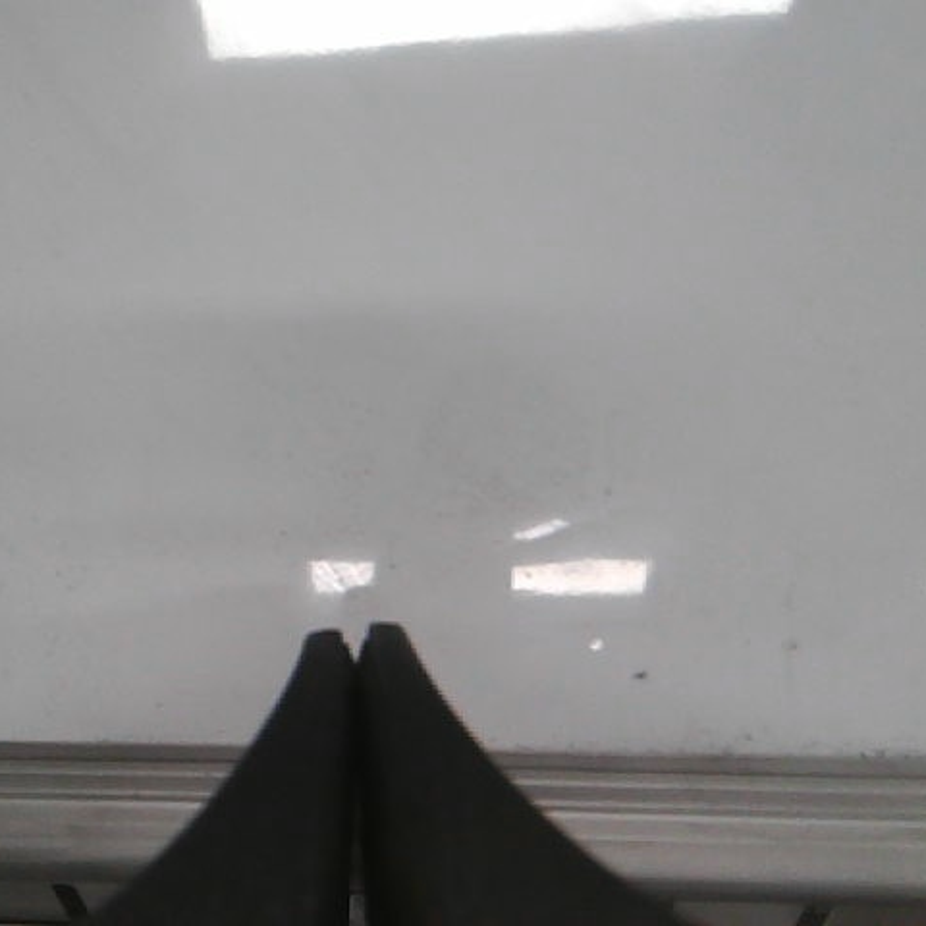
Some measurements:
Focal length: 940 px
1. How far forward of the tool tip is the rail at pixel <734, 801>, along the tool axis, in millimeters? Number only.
18
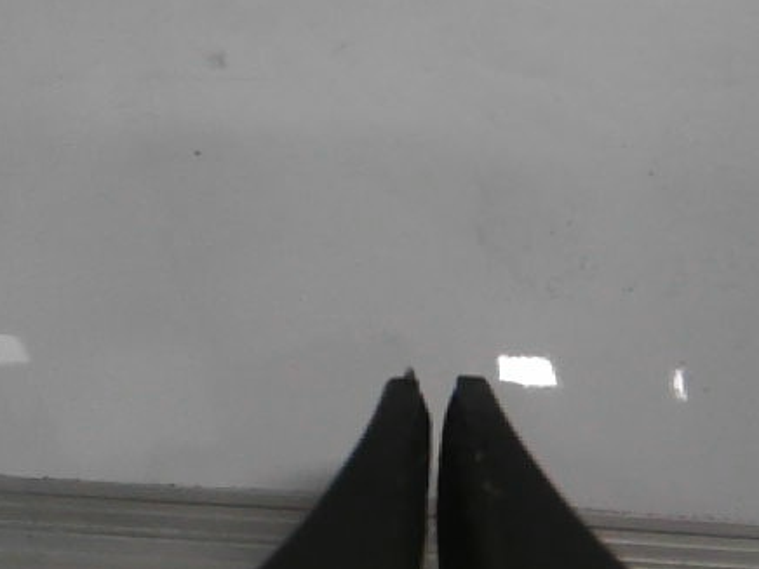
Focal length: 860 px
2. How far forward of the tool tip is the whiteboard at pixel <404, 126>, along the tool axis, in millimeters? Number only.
63
